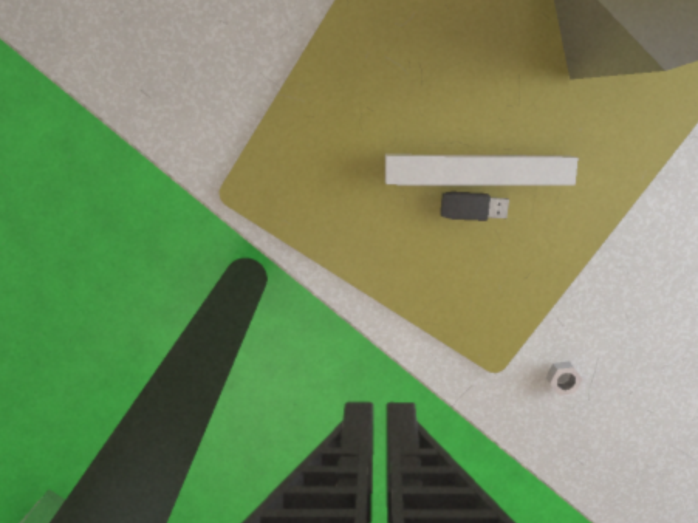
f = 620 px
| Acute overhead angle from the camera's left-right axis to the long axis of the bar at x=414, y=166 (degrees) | 0° |
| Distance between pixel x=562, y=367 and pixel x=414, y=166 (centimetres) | 17 cm |
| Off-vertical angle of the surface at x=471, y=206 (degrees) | 90° |
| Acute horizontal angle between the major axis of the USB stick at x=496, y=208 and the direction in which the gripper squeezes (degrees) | 3° |
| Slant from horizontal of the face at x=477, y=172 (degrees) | 0° |
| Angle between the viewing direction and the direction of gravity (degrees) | 14° |
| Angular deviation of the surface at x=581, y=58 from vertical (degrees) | 0° |
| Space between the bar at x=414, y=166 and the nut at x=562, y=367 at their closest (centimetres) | 12 cm |
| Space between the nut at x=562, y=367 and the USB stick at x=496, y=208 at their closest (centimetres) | 11 cm |
